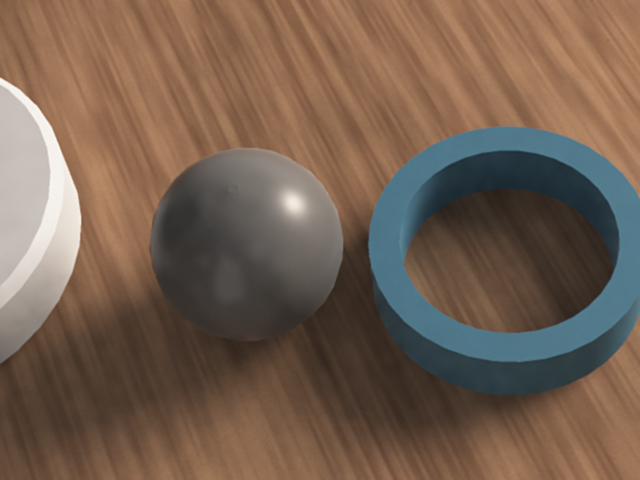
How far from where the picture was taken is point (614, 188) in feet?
1.684

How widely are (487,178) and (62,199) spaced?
6.15 inches

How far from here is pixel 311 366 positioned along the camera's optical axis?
0.512 m

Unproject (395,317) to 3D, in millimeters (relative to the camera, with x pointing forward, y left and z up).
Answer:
(498, -26, -27)

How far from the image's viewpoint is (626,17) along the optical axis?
23.12 inches

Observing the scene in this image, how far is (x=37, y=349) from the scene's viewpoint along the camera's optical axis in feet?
1.727

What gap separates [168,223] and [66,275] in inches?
2.76

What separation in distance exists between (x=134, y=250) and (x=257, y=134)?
0.225 ft

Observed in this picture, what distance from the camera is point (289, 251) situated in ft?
1.553

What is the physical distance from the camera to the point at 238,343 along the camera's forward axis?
52.0 centimetres

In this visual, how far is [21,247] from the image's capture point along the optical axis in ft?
1.669

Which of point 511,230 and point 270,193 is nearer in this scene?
point 270,193

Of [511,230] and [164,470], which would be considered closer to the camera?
[164,470]

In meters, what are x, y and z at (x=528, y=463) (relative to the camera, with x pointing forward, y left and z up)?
(0.485, -0.070, -0.075)

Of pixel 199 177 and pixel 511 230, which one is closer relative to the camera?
pixel 199 177

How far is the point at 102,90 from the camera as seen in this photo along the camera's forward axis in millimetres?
591

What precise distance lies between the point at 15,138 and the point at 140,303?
0.076 meters

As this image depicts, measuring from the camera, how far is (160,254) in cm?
48.5

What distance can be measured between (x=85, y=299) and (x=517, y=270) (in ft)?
0.521

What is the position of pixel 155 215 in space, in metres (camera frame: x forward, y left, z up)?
(0.494, 0.056, 0.008)

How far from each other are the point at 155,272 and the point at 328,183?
0.091 m
